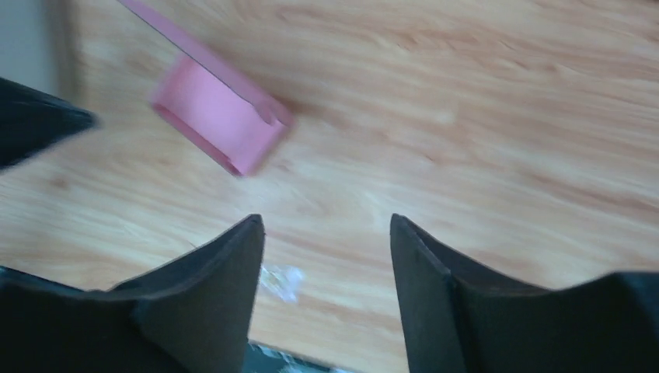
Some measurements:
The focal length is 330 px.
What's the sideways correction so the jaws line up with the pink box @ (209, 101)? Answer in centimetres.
12.1 cm left

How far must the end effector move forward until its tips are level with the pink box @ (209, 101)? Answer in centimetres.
About 21.8 cm

